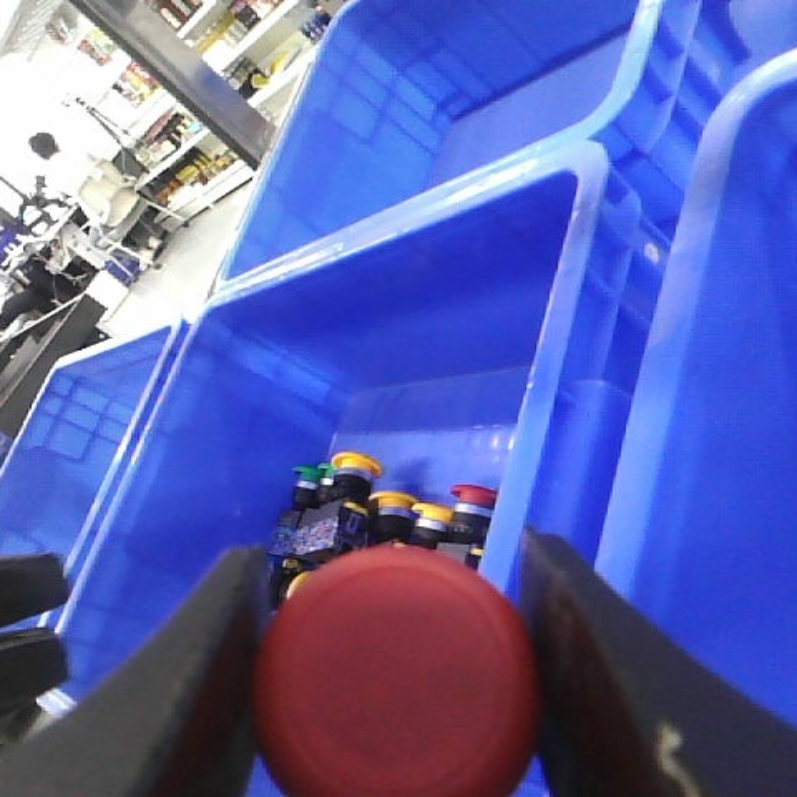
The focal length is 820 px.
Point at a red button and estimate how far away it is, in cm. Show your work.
Location: (396, 681)
Edge pixels: (256, 671), (533, 671)
Apparent span = 533 - 256 = 277 px
Physical span ≈ 3.4 cm
Depth = focal length × physical span / apparent span = 820 × 3.4 / 277 = 10.1 cm
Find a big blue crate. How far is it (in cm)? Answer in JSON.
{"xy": [757, 535], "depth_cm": 28.3}
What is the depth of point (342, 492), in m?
0.60
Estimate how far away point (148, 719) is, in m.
0.07
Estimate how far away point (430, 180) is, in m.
0.84
